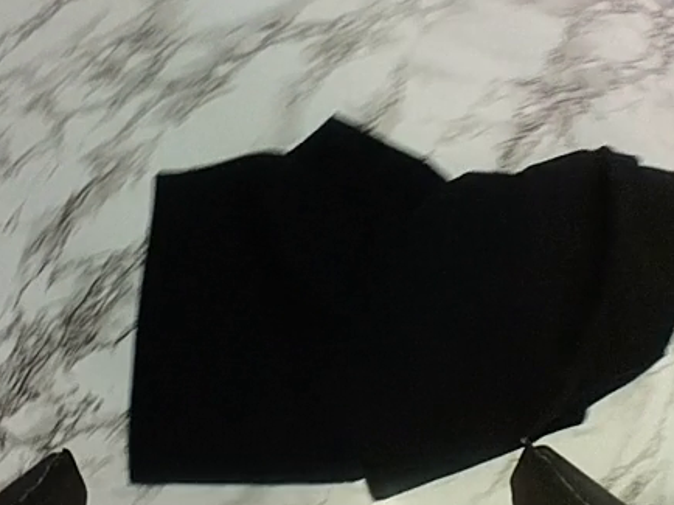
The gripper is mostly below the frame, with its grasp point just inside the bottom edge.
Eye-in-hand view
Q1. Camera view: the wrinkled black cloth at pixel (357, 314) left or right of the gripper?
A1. Right

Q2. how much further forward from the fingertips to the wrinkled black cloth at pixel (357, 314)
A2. 207mm

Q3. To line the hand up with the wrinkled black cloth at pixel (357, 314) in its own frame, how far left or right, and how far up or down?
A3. Right 39mm / down 104mm

